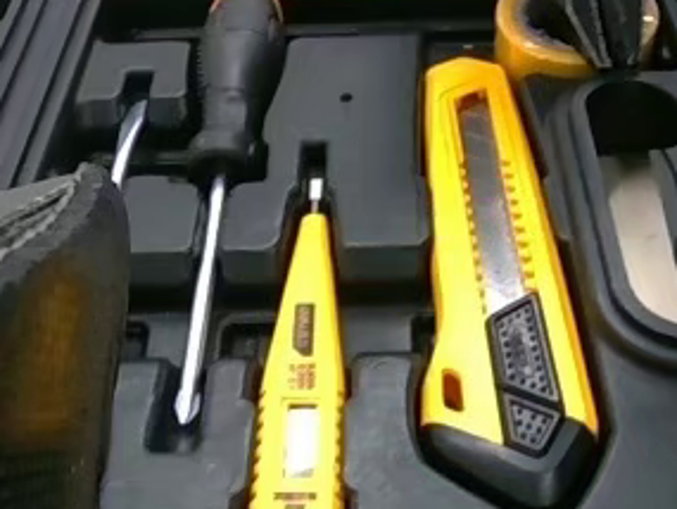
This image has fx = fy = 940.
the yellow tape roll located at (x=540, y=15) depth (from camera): 0.28 meters.
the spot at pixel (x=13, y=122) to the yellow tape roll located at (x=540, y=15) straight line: 0.15 meters.
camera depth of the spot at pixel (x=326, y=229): 0.24 meters.
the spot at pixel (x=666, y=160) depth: 0.26 meters.
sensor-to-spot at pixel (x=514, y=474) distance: 0.19 meters.
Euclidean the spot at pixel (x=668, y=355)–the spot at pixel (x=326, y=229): 0.09 meters.
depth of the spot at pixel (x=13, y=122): 0.26 meters.
